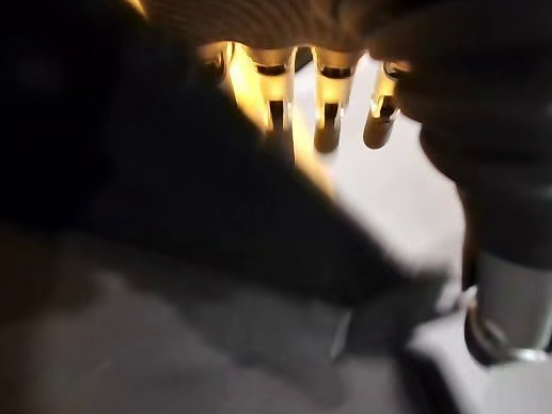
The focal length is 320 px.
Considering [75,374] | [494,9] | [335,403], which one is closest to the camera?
[494,9]

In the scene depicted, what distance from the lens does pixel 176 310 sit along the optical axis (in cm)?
11.3

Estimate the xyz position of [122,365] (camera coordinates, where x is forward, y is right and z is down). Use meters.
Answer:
(0.104, -0.047, 0.048)

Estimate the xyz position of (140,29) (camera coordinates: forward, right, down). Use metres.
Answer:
(0.102, -0.041, -0.054)

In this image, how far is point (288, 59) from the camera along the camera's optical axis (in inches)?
3.80

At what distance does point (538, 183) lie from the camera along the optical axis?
0.043 m

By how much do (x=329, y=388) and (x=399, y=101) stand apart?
140mm

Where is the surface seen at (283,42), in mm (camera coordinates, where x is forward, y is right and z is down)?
(76, 2, -39)

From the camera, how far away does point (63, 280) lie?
100 millimetres

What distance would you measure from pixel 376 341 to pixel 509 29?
0.582 ft

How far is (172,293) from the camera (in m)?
0.113

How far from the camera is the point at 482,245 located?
0.056 m

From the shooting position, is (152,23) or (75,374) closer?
(152,23)

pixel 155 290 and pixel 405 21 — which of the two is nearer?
pixel 405 21

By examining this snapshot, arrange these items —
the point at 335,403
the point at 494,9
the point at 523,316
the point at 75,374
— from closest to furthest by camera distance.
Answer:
the point at 494,9 < the point at 523,316 < the point at 75,374 < the point at 335,403

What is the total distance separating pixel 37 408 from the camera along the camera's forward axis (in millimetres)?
92

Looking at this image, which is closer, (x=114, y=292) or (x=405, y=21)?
(x=405, y=21)

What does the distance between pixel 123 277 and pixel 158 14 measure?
2.98 inches

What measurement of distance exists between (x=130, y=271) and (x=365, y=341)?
0.129 m

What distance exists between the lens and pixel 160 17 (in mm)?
73

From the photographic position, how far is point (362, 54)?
0.268 ft

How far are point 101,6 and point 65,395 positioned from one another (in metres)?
0.110

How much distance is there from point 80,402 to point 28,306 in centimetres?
3.1
